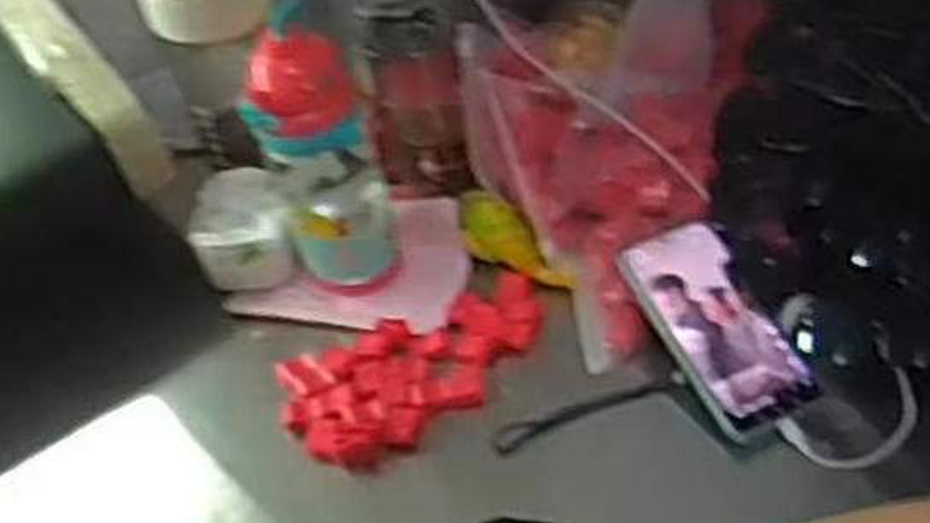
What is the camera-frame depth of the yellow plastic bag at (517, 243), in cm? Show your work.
Opposite edges: (476, 190), (556, 290)
True span across the view ≈ 9.5 cm
Span in the image = sqrt((556 - 476)^2 + (290 - 190)^2) = 128 px
Focal length ≈ 1230 px
Depth = focal length * true span / span in the image = 1230 * 9.5 / 128 = 91.3 cm
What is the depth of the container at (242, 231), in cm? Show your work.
Opposite edges: (242, 167), (242, 295)
True span across the view ≈ 9.6 cm
Span in the image = 295 - 167 = 128 px
Depth = focal length * true span / span in the image = 1230 * 9.6 / 128 = 92.2 cm
